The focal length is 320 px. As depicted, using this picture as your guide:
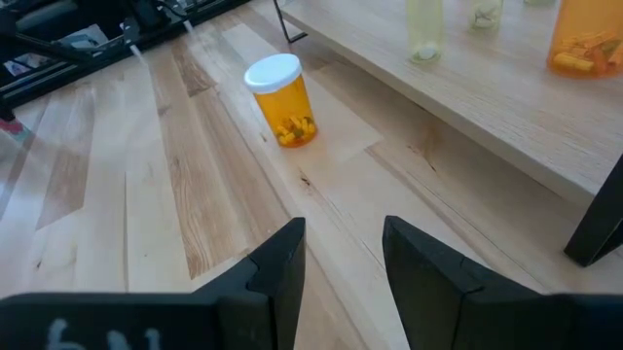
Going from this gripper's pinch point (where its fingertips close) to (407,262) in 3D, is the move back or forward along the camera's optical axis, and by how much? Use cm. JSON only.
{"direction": "back", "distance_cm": 2.8}

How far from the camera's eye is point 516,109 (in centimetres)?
17.4

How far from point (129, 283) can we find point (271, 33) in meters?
0.397

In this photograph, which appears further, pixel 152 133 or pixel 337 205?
pixel 152 133

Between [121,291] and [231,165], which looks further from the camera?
[231,165]

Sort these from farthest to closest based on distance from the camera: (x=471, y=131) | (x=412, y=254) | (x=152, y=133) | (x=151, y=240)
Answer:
1. (x=152, y=133)
2. (x=151, y=240)
3. (x=471, y=131)
4. (x=412, y=254)

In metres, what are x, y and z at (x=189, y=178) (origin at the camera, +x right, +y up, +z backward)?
(-0.114, -0.002, -0.287)

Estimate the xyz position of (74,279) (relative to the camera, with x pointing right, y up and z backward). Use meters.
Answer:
(-0.183, -0.079, -0.238)

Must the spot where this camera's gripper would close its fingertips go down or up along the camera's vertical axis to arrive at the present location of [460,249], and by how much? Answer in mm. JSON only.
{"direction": "down", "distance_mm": 23}

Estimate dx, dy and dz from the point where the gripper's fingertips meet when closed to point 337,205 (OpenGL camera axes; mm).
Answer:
(6, -2, -112)

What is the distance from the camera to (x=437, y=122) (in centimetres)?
25.1

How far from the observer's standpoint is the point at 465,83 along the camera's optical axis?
0.201 meters

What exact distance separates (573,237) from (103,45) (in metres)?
0.765

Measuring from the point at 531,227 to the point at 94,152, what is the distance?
0.432 m

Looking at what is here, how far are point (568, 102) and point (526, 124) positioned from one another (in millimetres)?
27

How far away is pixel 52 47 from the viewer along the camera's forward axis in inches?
21.40

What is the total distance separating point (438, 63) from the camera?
0.736ft

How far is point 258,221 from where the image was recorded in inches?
9.06

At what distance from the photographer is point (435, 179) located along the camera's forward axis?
21.4 centimetres

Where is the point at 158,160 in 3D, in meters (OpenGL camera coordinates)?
(-0.159, 0.016, -0.320)

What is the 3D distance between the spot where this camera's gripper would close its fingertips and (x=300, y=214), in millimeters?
118

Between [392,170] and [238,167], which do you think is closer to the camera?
[392,170]

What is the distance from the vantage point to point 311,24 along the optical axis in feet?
1.099

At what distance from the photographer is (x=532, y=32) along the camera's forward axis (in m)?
0.219

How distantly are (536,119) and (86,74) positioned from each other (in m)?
0.705

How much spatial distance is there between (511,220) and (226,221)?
0.623ft

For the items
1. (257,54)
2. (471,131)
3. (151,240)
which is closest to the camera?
(471,131)
